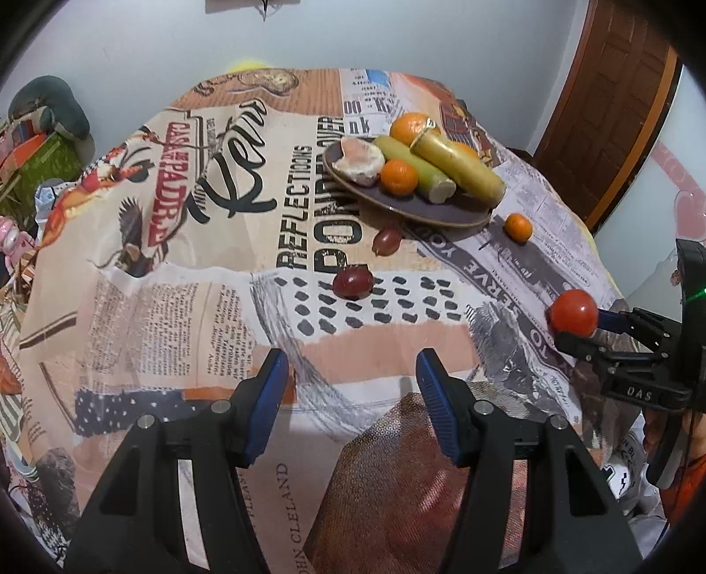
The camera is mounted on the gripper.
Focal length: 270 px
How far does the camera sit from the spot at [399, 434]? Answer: about 5.1 in
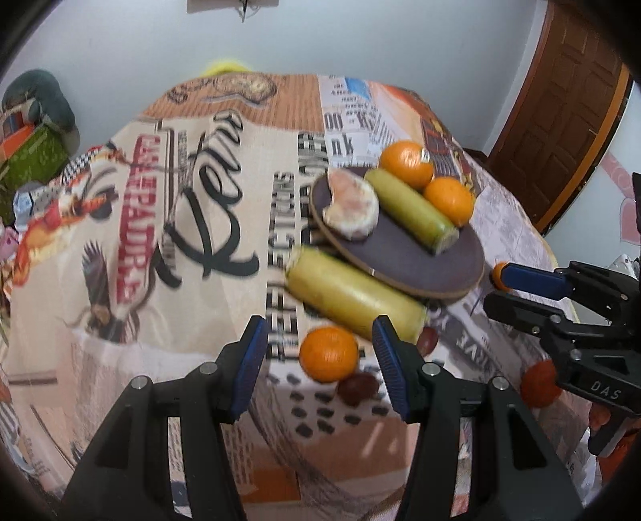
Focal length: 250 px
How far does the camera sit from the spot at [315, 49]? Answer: about 35.1 in
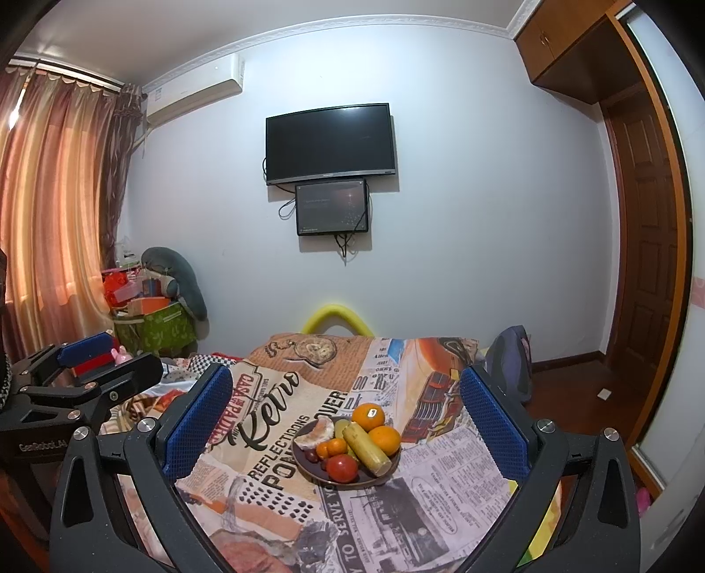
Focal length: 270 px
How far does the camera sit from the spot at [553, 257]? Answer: about 54.2 in
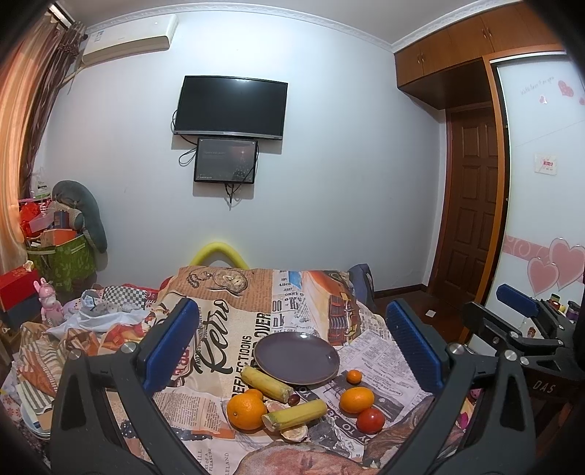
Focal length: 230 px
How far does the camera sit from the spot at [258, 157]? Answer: about 57.4 in
